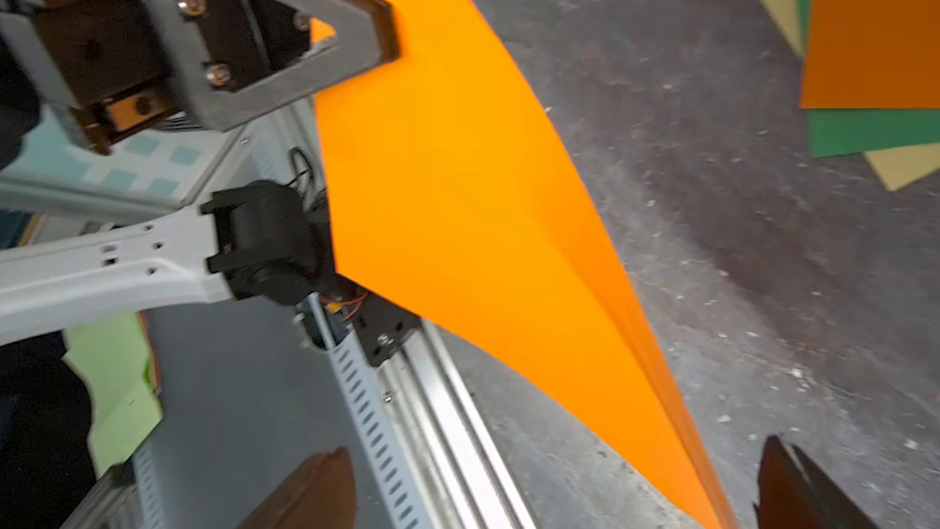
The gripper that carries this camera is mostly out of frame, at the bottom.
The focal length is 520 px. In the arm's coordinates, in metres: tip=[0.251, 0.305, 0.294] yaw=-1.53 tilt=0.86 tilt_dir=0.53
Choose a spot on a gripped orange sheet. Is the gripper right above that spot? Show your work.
Gripped orange sheet: at (471, 232)
Spot straight below the gripper: (757, 395)
Error right in the picture: about -0.053 m
Error up in the picture: about 0.059 m
Picture right, in the arm's axes = (cos(yaw), sin(yaw)) = (cos(-1.53), sin(-1.53)) = (0.041, -0.999)
Picture up, in the arm's axes = (-sin(yaw), cos(yaw)) = (0.999, 0.041)
Move = error right * picture right + error up * picture up = -0.053 * (0.041, -0.999) + 0.059 * (0.999, 0.041) = (0.057, 0.055) m
New position = tip + move = (0.251, 0.305) + (0.057, 0.055) = (0.308, 0.360) m
Distance to move = sqrt(0.057^2 + 0.055^2) = 0.079 m
Lined up (within 0.02 m)? 0.079 >= 0.02, so no
